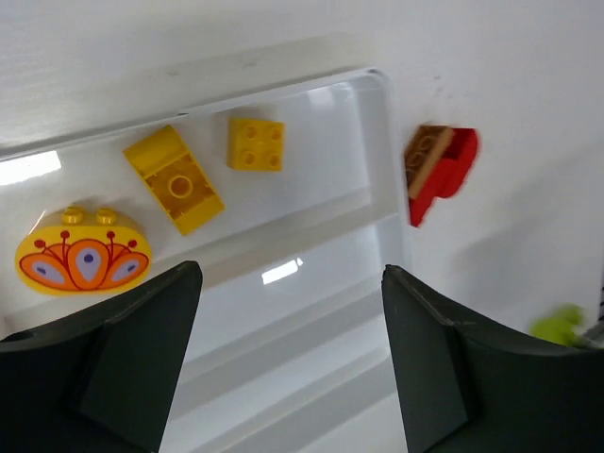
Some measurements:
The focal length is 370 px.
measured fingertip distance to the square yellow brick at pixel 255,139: 10.9cm.
